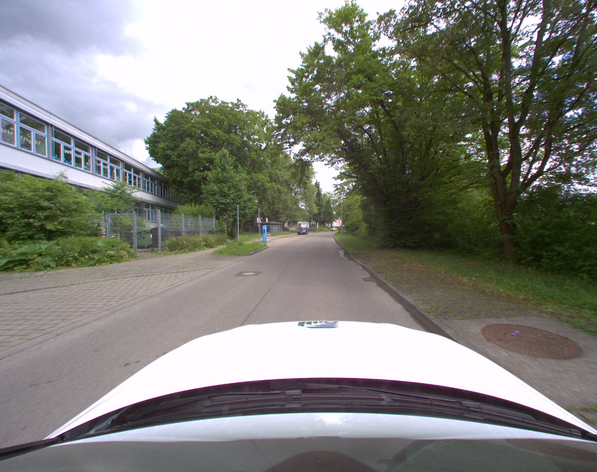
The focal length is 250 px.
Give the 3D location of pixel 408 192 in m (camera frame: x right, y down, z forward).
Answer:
(5.43, -2.09, 11.71)

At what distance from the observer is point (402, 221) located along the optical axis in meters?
13.0

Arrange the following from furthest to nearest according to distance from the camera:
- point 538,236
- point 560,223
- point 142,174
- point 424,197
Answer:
point 142,174 → point 424,197 → point 538,236 → point 560,223

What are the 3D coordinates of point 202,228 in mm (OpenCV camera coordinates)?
(-7299, -583, 19701)

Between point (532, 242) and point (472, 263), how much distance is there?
2.01m

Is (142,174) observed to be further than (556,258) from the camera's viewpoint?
Yes

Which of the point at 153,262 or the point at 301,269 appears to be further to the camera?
the point at 153,262

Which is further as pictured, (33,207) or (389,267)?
(33,207)

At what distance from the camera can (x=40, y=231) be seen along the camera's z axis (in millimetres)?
10606

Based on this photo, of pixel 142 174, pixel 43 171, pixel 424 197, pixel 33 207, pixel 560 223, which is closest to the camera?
pixel 560 223

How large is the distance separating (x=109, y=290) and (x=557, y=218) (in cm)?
1135

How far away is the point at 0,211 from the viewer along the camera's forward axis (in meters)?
9.69

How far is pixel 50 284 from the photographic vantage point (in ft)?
24.4

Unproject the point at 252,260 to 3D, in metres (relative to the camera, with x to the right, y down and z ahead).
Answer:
(-2.13, 1.13, 11.87)

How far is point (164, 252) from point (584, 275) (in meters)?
16.1

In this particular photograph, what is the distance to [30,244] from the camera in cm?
988

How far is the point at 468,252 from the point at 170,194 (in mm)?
44310

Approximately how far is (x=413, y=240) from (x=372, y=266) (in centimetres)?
558

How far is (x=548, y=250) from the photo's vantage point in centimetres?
628

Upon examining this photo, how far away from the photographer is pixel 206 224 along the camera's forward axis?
22.1 meters

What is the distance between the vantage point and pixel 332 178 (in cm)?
1972

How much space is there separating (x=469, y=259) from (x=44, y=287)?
44.3 feet

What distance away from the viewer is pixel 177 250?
46.5ft
